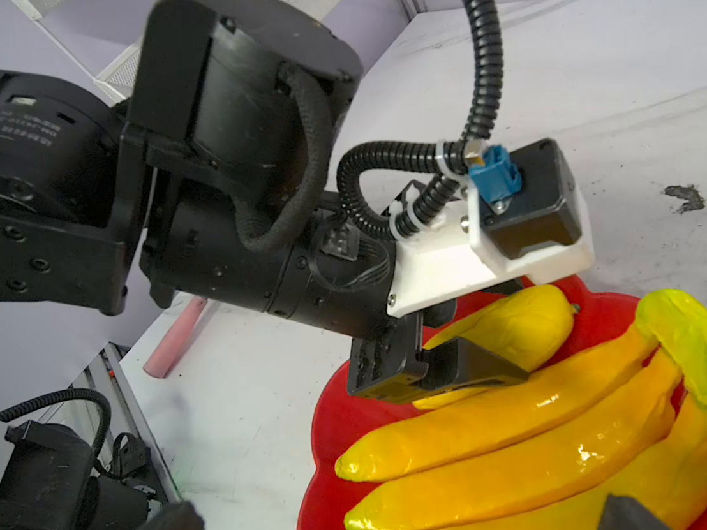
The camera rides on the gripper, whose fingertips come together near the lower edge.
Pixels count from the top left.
the yellow ridged fruit seen at x=512, y=326 left/right from fingers - right 7.6 cm
fingertip plane to the yellow ridged fruit seen at x=512, y=326 - 16.5 cm
